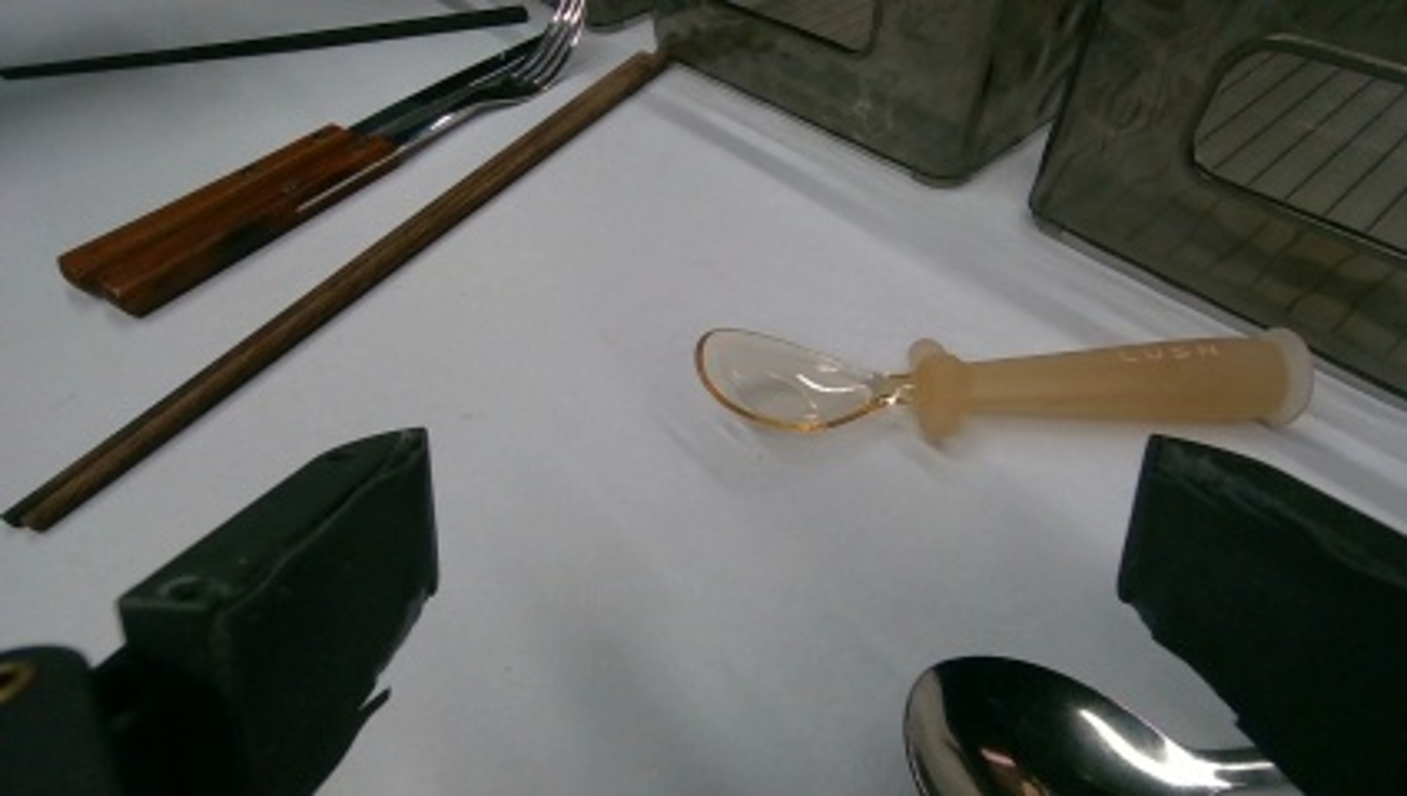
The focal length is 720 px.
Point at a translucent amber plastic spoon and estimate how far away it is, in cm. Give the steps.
Location: (1212, 379)
Endpoints: (708, 384), (1309, 384)
Size in pixels = 1309 - 708 = 601 px
True size ~ 12.8 cm
Distance from the camera = focal length * true size / size in pixels = 720 * 12.8 / 601 = 15.3 cm
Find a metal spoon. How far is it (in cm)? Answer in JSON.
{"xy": [1013, 734], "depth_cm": 10.5}
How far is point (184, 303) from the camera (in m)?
0.21
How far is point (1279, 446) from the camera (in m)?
0.15
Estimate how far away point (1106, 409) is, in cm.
15.7
